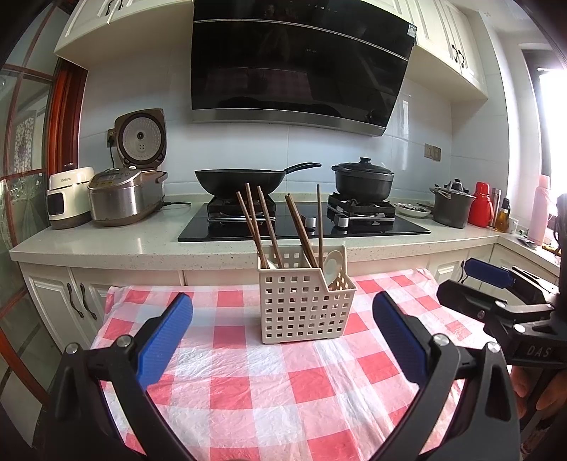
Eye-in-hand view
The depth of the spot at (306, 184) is 107 cm.
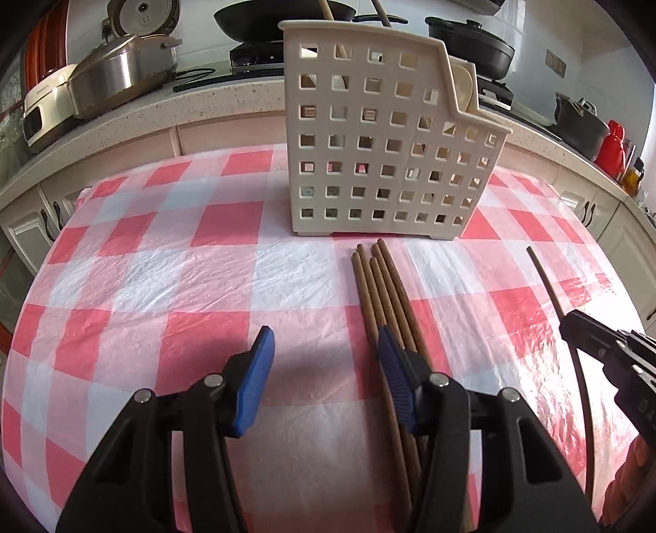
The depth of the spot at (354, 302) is 16 cm.
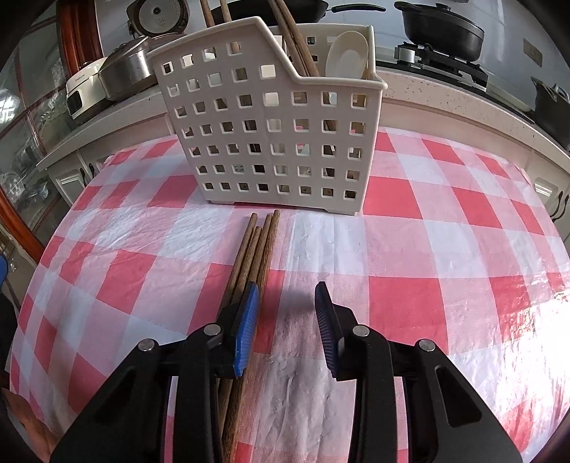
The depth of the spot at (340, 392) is 9 cm.
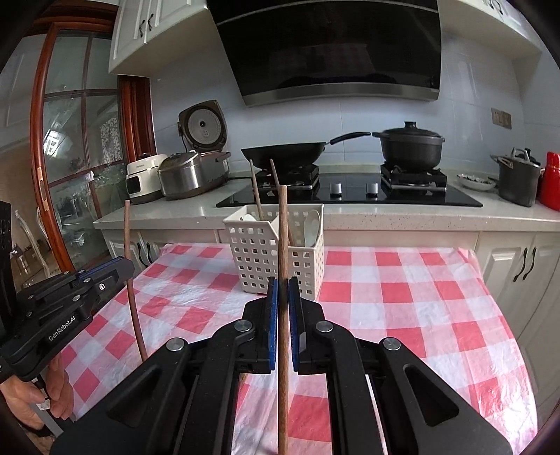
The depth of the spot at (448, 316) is 25 cm.
